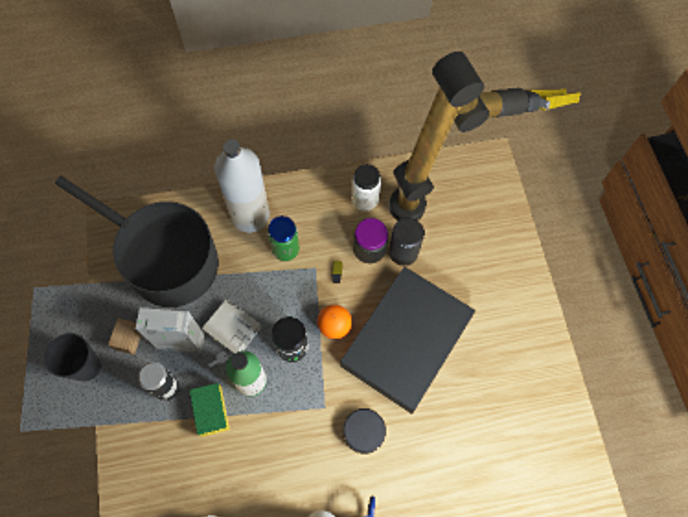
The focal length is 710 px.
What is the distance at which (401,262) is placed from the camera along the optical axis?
1527 millimetres

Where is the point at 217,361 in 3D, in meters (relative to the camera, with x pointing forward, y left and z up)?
(1.472, 0.260, -0.213)

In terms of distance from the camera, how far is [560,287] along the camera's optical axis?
7.278 ft

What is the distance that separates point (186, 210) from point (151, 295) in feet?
0.637

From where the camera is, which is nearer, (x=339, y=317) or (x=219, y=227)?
(x=339, y=317)

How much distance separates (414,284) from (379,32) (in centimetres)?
138.1

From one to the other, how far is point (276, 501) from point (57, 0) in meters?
2.086

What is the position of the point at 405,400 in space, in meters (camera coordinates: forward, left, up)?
(1.403, -0.121, -0.277)

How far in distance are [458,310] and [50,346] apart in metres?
0.812

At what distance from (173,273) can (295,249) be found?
27.2cm

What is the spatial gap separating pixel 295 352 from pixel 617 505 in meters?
0.685

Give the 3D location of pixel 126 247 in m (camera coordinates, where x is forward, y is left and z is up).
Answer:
(1.502, 0.464, 0.024)

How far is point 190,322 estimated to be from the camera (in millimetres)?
1353

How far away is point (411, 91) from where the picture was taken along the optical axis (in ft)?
8.082

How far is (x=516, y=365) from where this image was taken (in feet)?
4.859

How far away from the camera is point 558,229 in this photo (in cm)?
228.7

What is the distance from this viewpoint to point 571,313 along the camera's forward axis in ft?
7.185

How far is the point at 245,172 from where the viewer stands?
4.409 feet

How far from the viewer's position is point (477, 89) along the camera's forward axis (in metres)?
1.148
